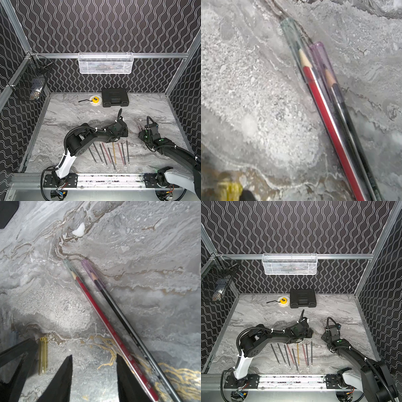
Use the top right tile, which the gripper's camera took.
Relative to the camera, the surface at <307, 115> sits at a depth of 15.7 cm.
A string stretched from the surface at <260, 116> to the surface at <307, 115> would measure 4.1 cm.
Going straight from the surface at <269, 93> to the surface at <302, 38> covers 5.7 cm.
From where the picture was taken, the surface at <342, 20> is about 22.1 cm away.
